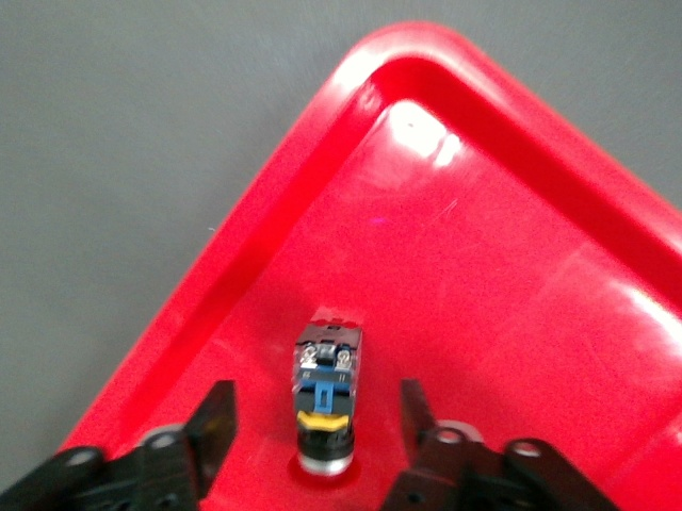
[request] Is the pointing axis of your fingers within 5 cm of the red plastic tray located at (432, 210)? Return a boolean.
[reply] False
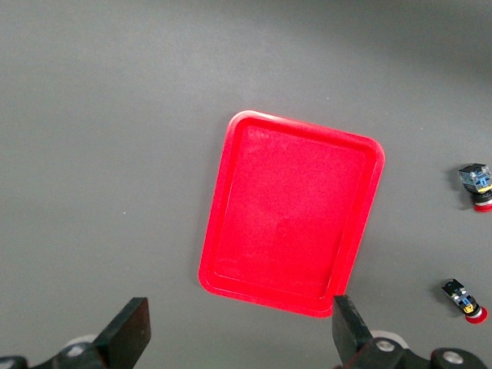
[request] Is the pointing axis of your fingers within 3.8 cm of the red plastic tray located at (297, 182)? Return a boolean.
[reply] False
